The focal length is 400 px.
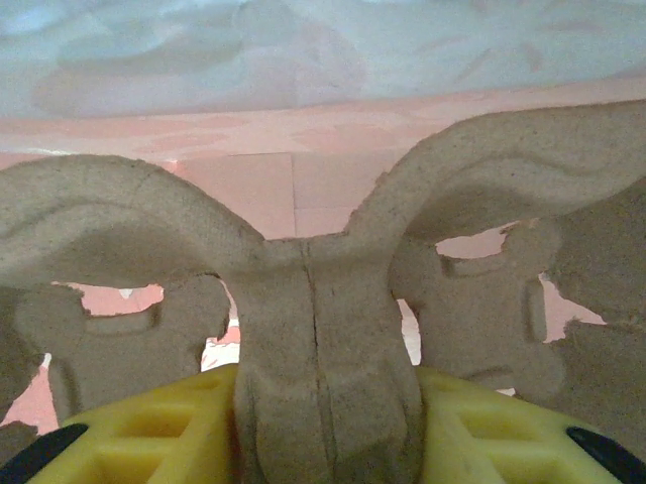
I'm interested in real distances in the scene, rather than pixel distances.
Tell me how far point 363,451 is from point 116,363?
64 mm

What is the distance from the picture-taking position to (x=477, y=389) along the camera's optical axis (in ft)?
0.252

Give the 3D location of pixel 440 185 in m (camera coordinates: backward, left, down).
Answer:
(-0.071, -0.021, -0.010)

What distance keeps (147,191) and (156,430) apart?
43 mm

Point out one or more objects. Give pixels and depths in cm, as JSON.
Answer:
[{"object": "brown pulp cup carrier", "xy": [313, 291], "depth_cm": 7.0}]

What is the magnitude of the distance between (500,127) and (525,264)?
0.139 feet

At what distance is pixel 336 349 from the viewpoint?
69mm

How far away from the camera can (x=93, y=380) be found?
0.096 meters

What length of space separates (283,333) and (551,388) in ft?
0.251

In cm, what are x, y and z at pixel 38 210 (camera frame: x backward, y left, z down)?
(-6.8, 4.9, -0.6)

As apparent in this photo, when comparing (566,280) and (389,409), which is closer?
(389,409)

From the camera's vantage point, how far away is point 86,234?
0.235ft

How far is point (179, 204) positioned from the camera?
6.8cm

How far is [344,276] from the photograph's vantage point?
0.071m

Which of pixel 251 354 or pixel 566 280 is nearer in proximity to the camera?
pixel 251 354

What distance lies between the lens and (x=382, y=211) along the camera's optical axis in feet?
0.228

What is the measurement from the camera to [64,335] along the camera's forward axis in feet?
0.312
